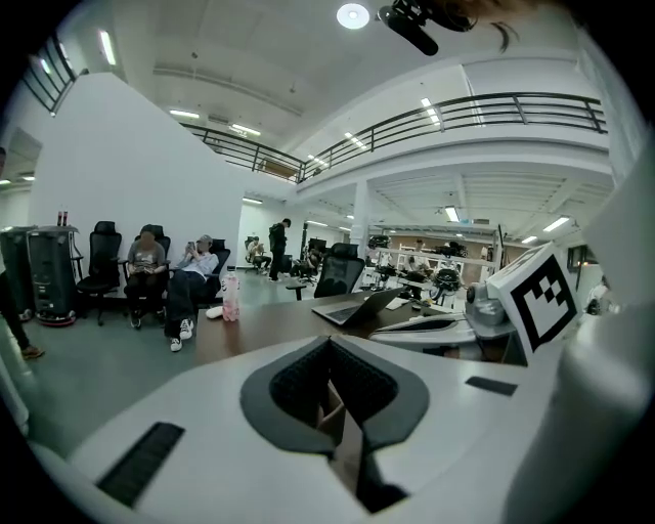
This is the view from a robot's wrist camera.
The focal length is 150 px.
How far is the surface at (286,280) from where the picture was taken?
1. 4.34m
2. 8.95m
1.
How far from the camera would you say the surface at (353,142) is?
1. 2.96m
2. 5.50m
1.
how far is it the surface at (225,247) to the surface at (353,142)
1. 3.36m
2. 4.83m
1.
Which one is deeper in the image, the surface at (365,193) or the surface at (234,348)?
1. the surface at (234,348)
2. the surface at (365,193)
2.
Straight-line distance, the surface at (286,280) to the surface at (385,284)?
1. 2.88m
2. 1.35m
1.
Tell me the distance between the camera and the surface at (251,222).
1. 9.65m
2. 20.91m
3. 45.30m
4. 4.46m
4.
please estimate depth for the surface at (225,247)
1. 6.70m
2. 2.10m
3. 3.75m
2.
